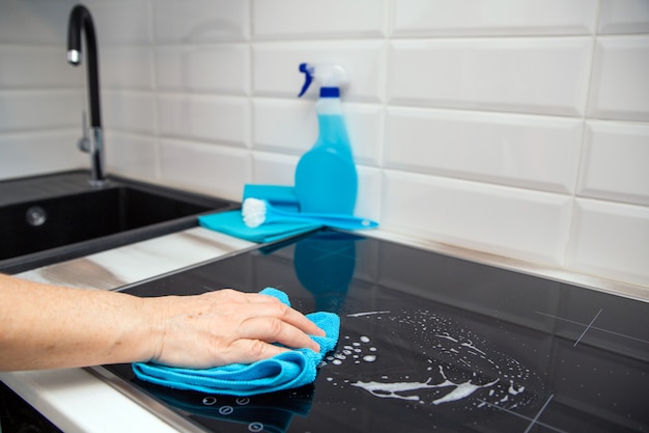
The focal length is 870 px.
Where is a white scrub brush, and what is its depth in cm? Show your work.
Pixel: (273, 214)
Edge pixels: (242, 211), (377, 225)
Size in the image = √((377 - 242)² + (225 - 211)²) = 136 px
Physical size ≈ 23.0 cm
Distance from the camera = focal length × physical size / size in the image = 870 × 23.0 / 136 = 147.1 cm
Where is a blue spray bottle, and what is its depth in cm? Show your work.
Pixel: (328, 151)
Edge pixels: (326, 64), (328, 213)
Size in the image = √((328 - 326)² + (213 - 64)²) = 149 px
Physical size ≈ 25.1 cm
Distance from the camera = focal length × physical size / size in the image = 870 × 25.1 / 149 = 146.6 cm
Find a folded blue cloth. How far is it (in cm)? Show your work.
Pixel: (251, 373)
Edge pixels: (141, 379), (334, 346)
Size in the image = √((334 - 141)² + (379 - 346)²) = 196 px
Physical size ≈ 22.9 cm
Distance from the camera = focal length × physical size / size in the image = 870 × 22.9 / 196 = 101.6 cm
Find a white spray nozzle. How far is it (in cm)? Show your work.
Pixel: (322, 76)
Edge pixels: (300, 71), (346, 77)
Size in the image = √((346 - 300)² + (77 - 71)²) = 46 px
Physical size ≈ 7.9 cm
Distance from the camera = focal length × physical size / size in the image = 870 × 7.9 / 46 = 149.4 cm
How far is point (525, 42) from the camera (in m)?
1.280
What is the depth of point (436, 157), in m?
1.391
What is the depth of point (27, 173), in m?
1.806
